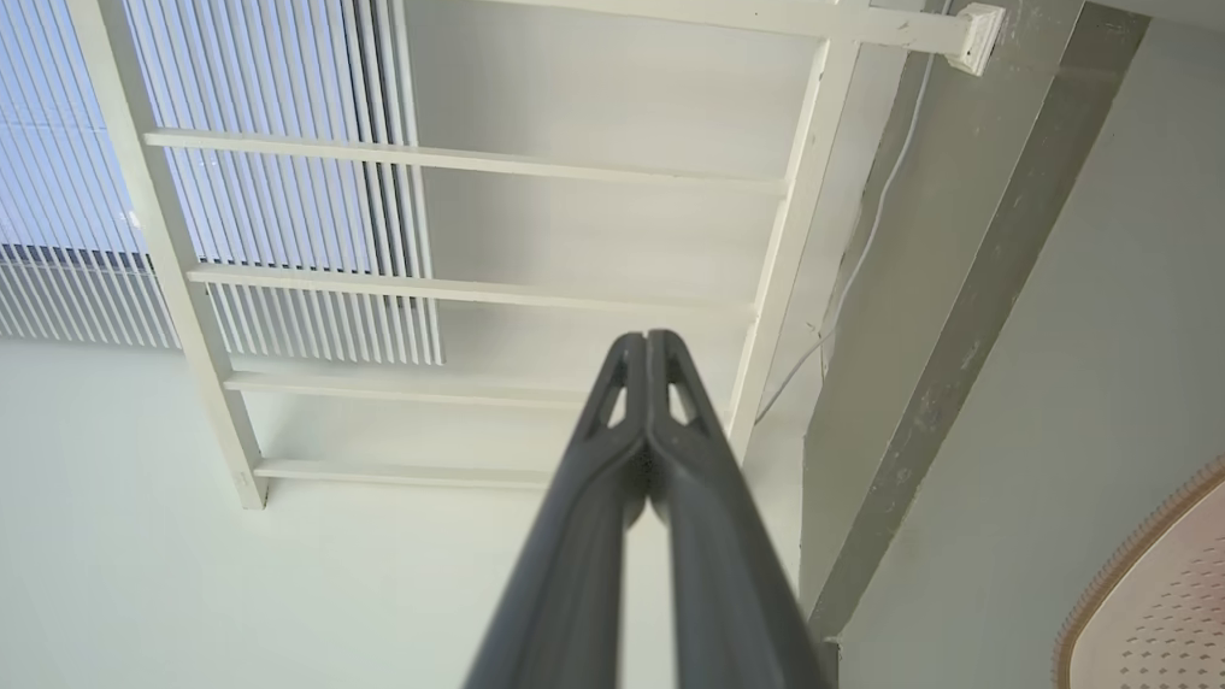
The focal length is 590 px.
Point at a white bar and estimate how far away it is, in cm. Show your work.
Pixel: (475, 162)
Endpoints: (145, 135), (787, 186)
Size in the image = √((787 - 145)² + (186 - 135)²) = 644 px
Real size ≈ 82.7 cm
Depth = focal length × real size / size in the image = 590 × 82.7 / 644 = 75.8 cm
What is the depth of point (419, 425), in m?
1.129
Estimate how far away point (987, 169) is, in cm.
64.9
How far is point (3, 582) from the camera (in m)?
1.007
